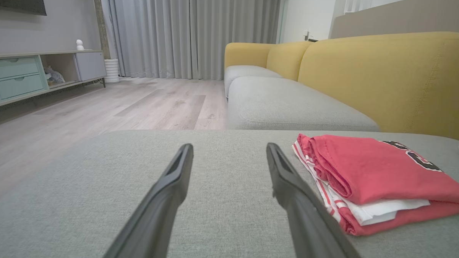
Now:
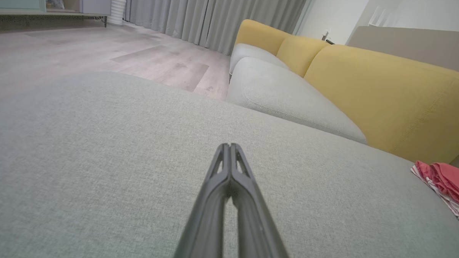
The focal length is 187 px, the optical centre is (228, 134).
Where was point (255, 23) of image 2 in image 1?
[238, 44]
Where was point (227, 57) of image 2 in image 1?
[221, 82]
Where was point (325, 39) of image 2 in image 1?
[308, 38]
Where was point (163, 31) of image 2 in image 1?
[157, 76]
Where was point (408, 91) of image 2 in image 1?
[403, 66]
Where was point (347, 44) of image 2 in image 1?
[330, 37]
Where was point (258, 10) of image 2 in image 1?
[238, 32]
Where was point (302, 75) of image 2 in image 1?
[296, 79]
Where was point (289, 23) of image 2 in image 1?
[270, 34]
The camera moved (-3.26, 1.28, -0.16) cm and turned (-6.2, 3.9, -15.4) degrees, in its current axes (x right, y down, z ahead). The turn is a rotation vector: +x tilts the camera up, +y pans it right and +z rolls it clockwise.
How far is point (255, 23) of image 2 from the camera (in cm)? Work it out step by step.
Match in image 1: (238, 44)
Lens distortion: small
With the camera's turn undone = (238, 44) rotated by (6.2, -3.9, 15.4) degrees = (253, 23)
Parallax in x = 253 − 255 = -2 px, too small to triangulate
Estimated depth ≈ 260.1 cm
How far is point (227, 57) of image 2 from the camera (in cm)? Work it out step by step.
Match in image 1: (221, 82)
Lens distortion: small
With the camera's turn undone = (221, 82) rotated by (6.2, -3.9, 15.4) degrees = (225, 58)
Parallax in x = 225 − 227 = -2 px, too small to triangulate
Estimated depth ≈ 326.7 cm
